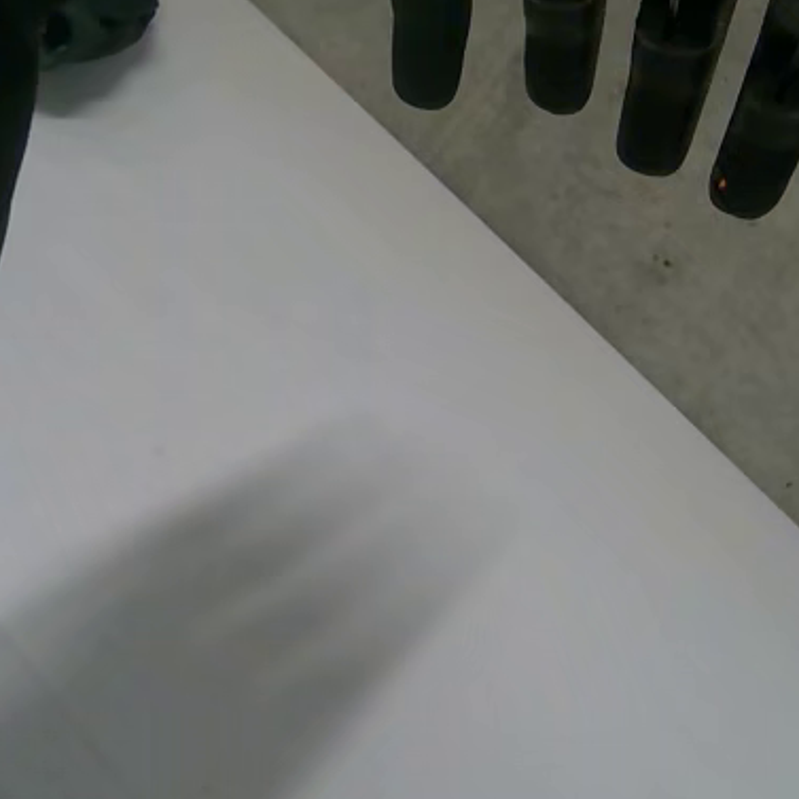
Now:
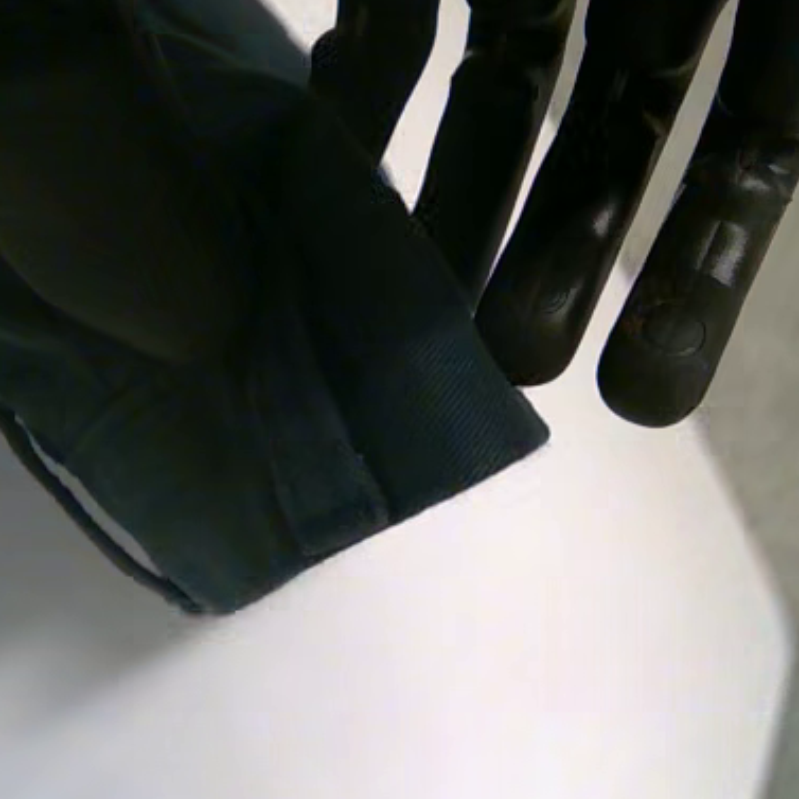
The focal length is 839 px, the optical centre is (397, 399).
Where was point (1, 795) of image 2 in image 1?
out of view
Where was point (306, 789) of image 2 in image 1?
out of view
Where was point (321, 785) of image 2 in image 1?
out of view
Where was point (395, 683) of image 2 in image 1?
out of view
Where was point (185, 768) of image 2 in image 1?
out of view
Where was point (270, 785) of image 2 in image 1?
out of view
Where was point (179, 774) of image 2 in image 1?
out of view
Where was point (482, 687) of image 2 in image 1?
out of view
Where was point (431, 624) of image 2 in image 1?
out of view
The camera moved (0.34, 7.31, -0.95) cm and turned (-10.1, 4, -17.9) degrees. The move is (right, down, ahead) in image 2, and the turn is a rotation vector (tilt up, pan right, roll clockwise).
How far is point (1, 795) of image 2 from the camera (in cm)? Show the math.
In image 1: out of view, so can't triangulate
Depth ≈ 21.7 cm
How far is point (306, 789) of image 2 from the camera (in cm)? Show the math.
In image 1: out of view, so can't triangulate
Depth ≈ 29.0 cm
